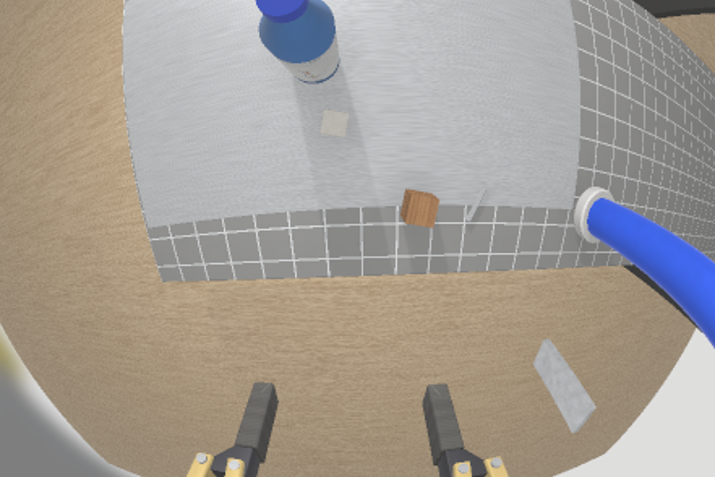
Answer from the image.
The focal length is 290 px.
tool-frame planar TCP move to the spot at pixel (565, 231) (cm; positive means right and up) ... 34, 1
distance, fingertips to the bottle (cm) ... 22
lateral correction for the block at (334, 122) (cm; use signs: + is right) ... -2
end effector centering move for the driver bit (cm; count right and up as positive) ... 16, 4
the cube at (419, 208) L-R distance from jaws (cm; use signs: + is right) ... 8
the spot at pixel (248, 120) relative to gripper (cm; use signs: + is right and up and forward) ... -13, 14, 26
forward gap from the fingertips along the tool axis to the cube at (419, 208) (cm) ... 23
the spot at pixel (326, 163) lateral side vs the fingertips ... left
